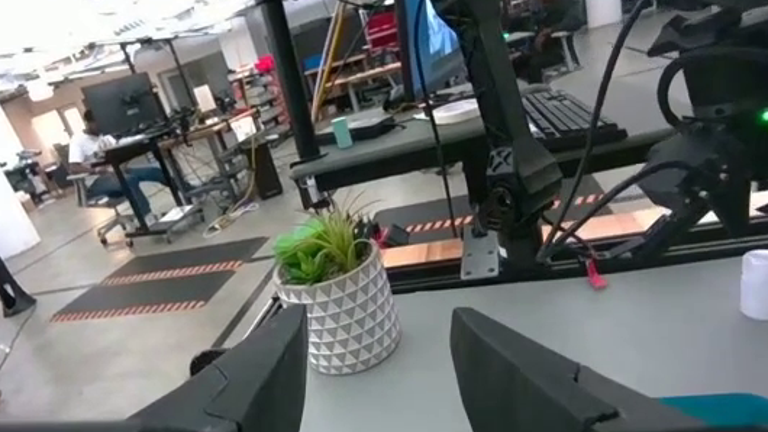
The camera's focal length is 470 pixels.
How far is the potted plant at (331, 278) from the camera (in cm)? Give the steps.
Physical span ≈ 17.8 cm
Edges: (306, 223), (371, 366)
Span in the image = √((371 − 306)² + (366 − 223)²) = 157 px
Depth = focal length × physical span ÷ span in the image = 470 × 17.8 ÷ 157 = 53.3 cm
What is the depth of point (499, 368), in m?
0.081
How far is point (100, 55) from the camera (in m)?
4.807
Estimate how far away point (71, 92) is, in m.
4.848
